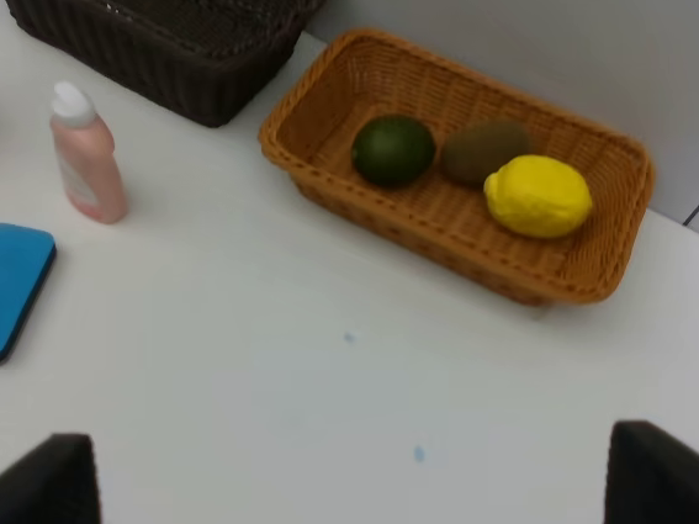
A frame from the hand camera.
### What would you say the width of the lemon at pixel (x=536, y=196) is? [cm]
approx. 8.1 centimeters

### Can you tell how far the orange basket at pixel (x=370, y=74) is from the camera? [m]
approx. 0.694 meters

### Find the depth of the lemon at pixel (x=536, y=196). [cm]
approx. 58.6 centimeters

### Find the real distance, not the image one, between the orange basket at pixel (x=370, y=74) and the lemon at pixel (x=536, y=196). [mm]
approx. 207 millimeters

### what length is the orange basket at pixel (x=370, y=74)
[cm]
approx. 29.6 centimeters

